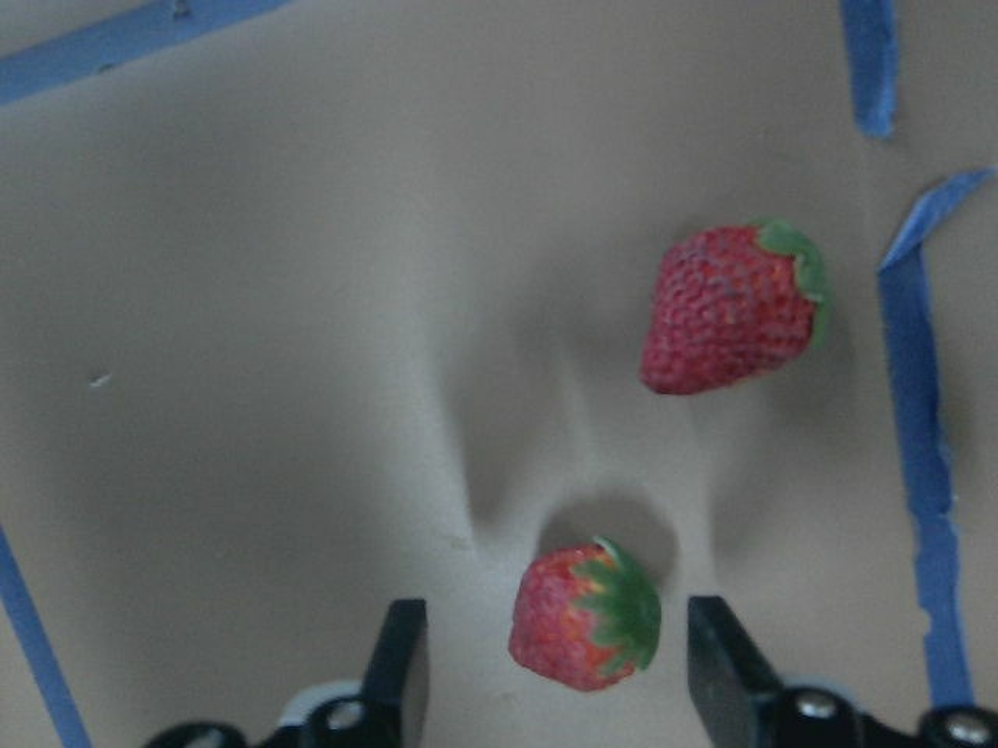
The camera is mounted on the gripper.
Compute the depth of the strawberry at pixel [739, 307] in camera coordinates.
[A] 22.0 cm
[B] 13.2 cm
B
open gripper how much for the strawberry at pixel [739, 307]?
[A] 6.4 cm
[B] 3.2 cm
B
